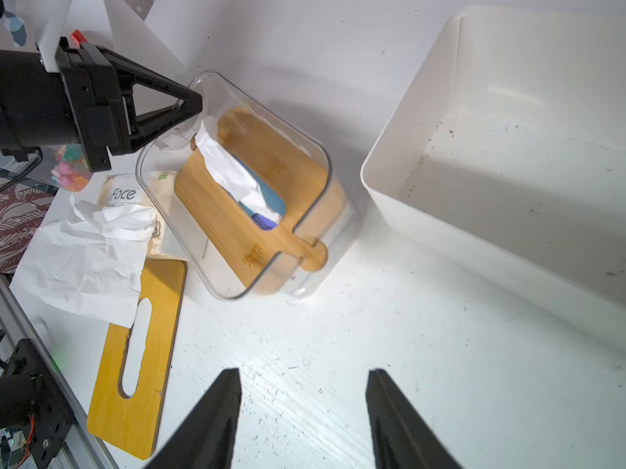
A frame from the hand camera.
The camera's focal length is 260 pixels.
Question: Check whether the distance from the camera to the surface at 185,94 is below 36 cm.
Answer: Yep.

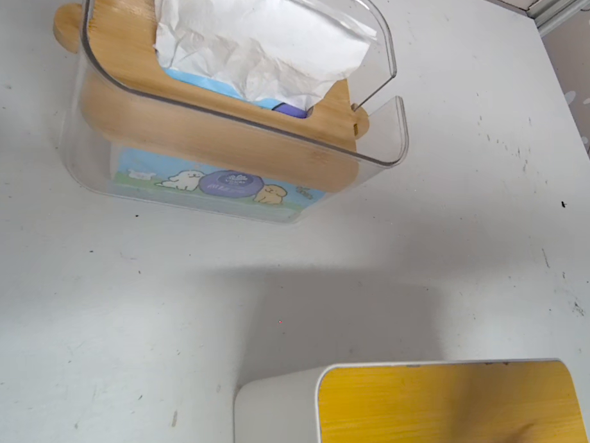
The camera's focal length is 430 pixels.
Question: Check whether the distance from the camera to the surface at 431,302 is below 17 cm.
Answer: Nope.

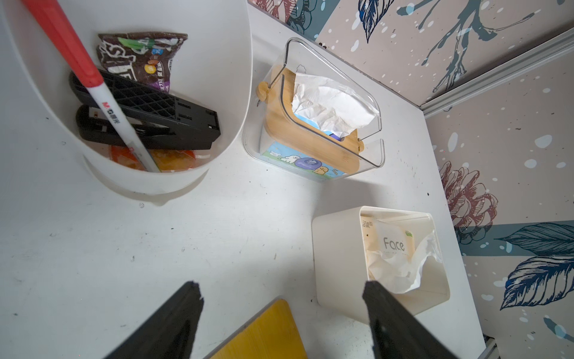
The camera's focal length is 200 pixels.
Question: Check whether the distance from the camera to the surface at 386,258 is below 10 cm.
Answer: Nope.

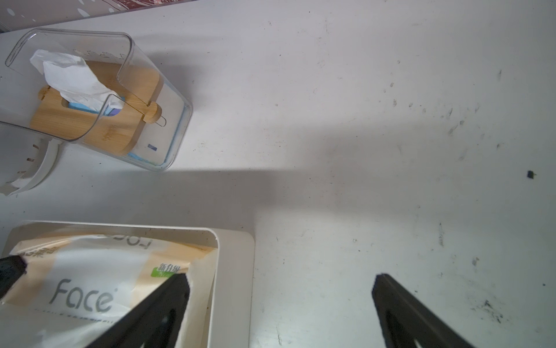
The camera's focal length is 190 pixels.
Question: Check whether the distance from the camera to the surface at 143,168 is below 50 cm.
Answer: Yep.

